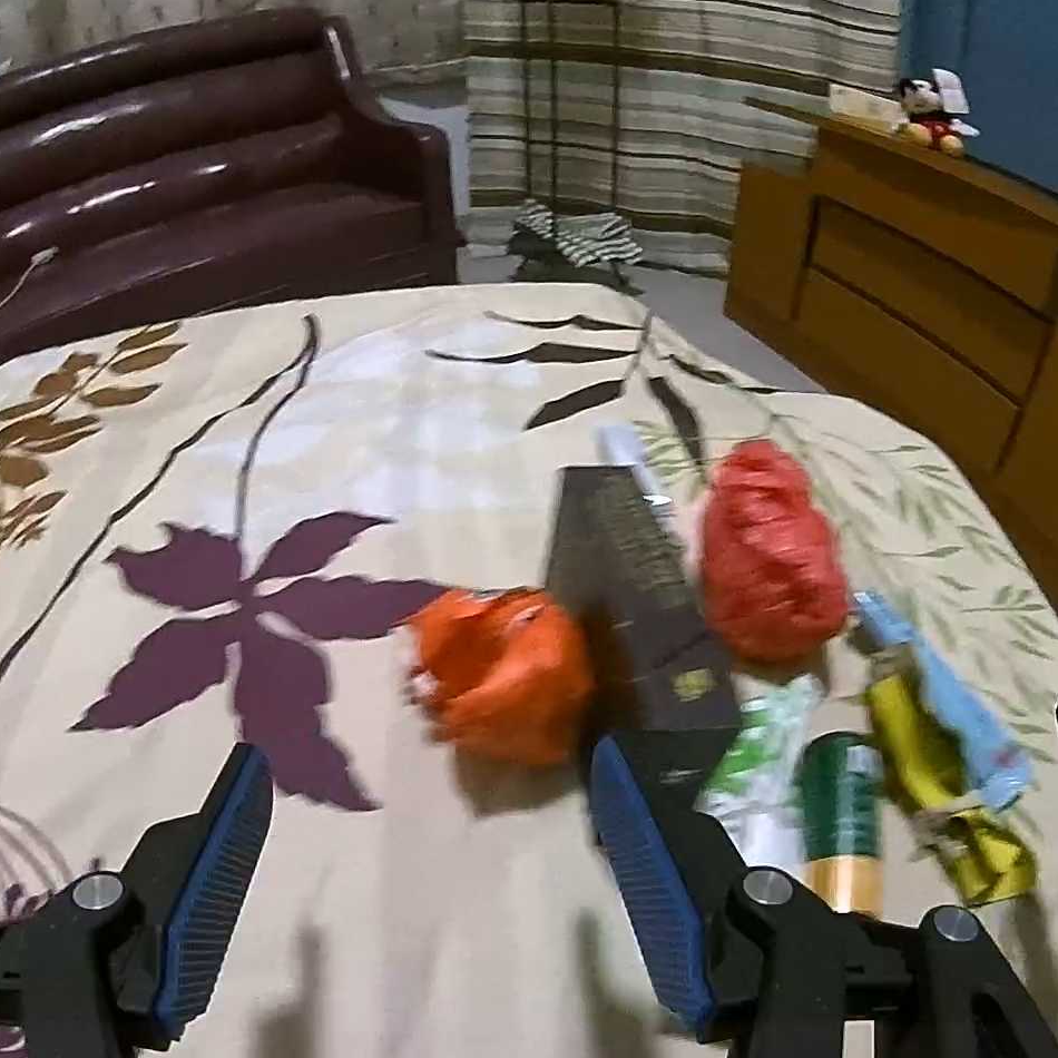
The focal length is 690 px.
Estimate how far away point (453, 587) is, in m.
0.227
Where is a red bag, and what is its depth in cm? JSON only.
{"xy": [775, 588], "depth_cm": 18.1}
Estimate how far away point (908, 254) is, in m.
1.039
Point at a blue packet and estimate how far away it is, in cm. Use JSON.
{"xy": [998, 770], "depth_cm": 14.9}
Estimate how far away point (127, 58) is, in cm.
141.9
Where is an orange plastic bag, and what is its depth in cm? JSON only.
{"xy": [503, 674], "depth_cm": 15.6}
